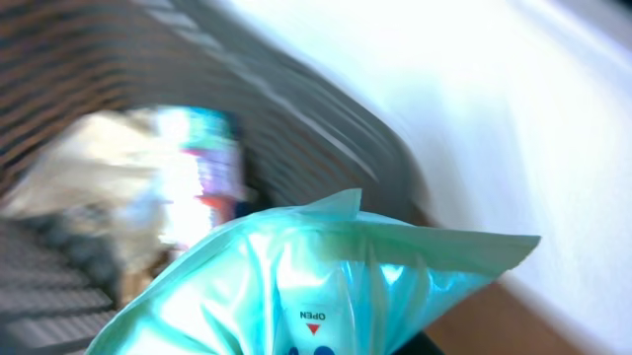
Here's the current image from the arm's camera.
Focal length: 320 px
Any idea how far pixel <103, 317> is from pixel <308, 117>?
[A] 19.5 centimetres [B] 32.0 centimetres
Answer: [B]
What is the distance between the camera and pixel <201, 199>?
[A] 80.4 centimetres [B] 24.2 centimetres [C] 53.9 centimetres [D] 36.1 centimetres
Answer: [D]
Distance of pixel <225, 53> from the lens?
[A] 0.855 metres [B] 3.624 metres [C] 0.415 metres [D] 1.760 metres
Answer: [C]
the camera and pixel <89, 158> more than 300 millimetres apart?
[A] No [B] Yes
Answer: [B]
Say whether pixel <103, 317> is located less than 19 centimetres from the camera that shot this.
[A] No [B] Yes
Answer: [A]
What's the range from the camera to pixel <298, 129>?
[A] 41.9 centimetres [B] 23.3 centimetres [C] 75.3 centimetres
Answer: [A]
